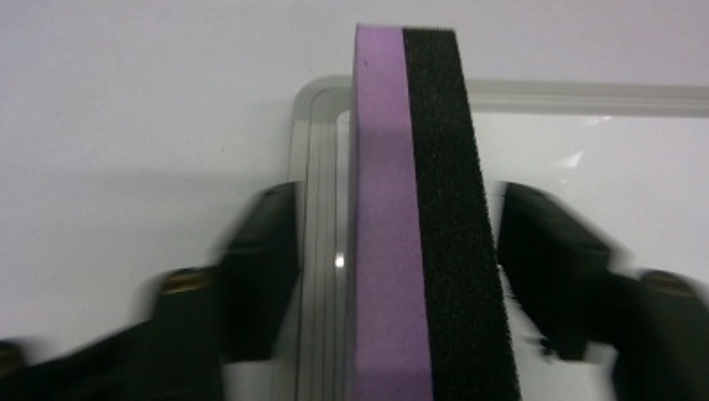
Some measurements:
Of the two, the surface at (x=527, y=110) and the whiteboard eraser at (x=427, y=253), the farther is the surface at (x=527, y=110).
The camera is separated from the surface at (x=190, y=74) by 17.9 centimetres.
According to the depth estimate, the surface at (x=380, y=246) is 7.7 centimetres from the camera.
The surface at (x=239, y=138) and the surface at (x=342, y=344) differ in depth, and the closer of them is the surface at (x=342, y=344).
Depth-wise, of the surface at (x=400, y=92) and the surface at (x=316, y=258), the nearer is the surface at (x=400, y=92).
